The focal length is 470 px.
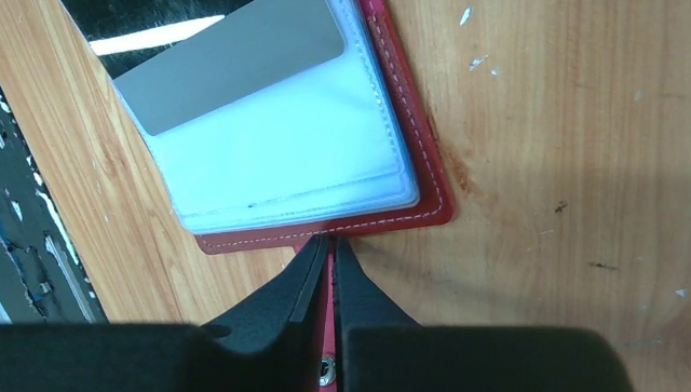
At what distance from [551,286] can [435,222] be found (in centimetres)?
3.5

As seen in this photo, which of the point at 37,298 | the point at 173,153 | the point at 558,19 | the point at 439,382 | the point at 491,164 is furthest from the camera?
the point at 37,298

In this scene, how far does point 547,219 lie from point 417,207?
0.03 m

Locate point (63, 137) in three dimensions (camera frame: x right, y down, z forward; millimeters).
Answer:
(-123, -26, 201)

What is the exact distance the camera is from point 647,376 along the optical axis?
0.12m

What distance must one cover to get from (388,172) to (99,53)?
100 millimetres

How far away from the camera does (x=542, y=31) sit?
9.8cm

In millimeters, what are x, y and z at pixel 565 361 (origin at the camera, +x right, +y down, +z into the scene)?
(15, 11, 32)

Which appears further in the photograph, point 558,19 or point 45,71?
point 45,71

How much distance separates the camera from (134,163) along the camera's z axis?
186 mm

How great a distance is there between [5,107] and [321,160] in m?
0.18

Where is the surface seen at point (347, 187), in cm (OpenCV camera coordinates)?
(0.1, -0.2, 13.0)

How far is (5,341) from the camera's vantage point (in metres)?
0.03

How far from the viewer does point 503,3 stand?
9.9 centimetres

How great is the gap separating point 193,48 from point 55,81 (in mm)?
94

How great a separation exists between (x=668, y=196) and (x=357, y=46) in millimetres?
78

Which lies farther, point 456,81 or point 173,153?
point 173,153

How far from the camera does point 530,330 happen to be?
1.32 inches

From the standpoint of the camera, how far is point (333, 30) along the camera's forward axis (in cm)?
11.1

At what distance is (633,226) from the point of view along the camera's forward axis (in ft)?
0.35

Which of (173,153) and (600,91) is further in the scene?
(173,153)

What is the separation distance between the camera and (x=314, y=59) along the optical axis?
0.12m

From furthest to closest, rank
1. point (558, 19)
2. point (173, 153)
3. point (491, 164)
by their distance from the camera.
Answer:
point (173, 153)
point (491, 164)
point (558, 19)
